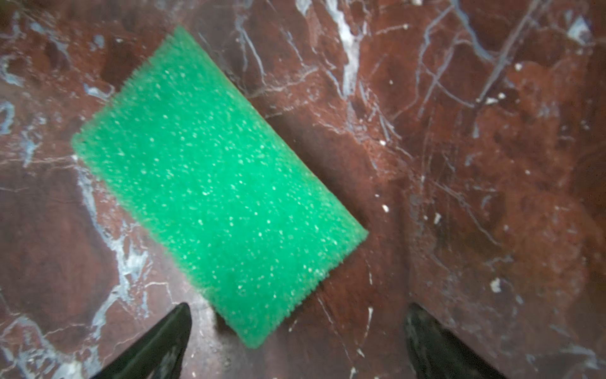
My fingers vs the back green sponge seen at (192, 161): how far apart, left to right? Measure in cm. 4.4 centimeters left.
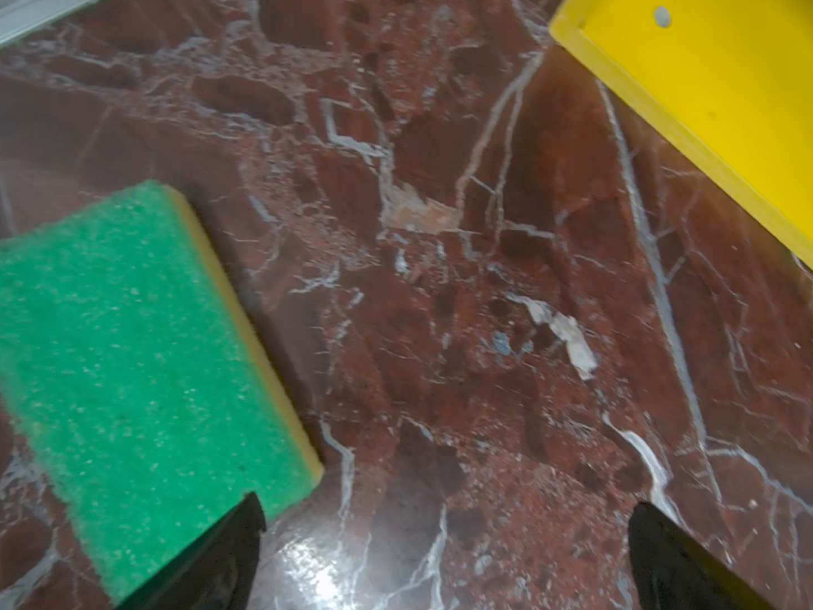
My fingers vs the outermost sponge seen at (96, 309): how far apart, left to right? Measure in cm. 11.2 centimeters left.
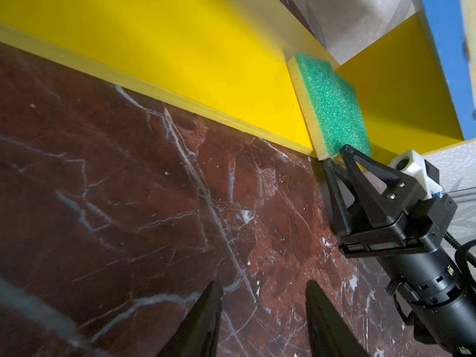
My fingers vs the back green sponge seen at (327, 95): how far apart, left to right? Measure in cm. 8.2 centimeters right.
